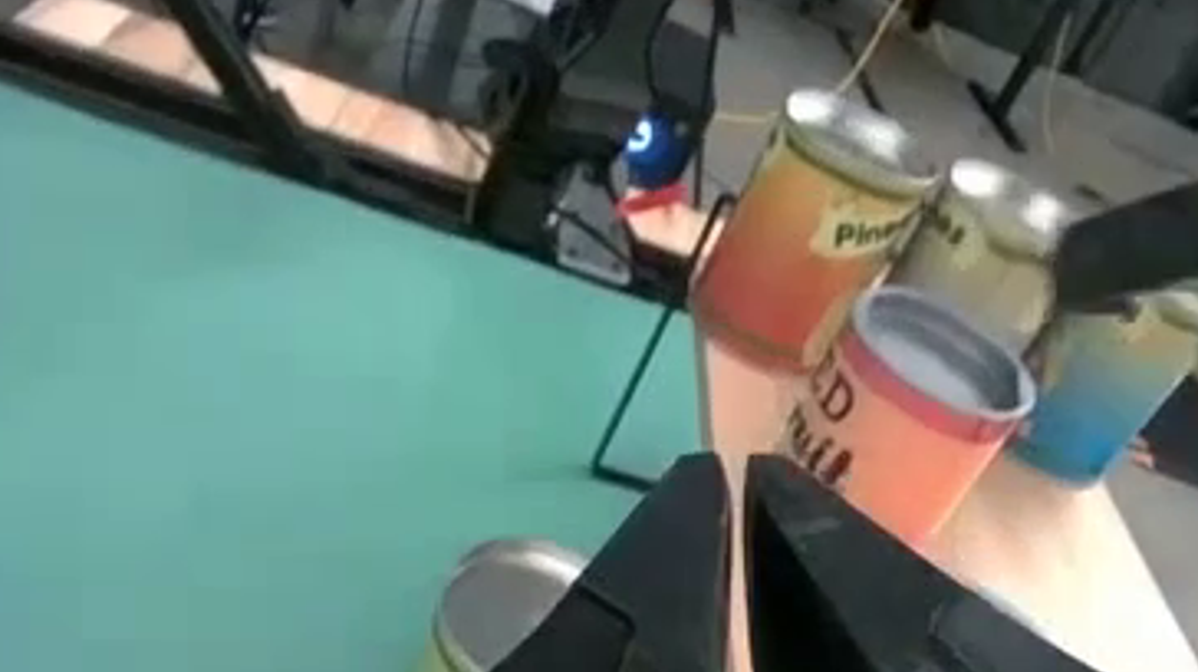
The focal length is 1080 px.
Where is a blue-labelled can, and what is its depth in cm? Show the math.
Location: (1110, 357)
Edge pixels: (1051, 319), (1157, 408)
Size in the image = √((1157 - 1051)² + (408 - 319)²) = 138 px
Physical size ≈ 5.7 cm
Depth = focal length × physical size / size in the image = 1080 × 5.7 / 138 = 44.6 cm
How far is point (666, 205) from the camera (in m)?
0.820
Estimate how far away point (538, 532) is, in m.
0.530
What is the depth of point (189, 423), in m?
0.500
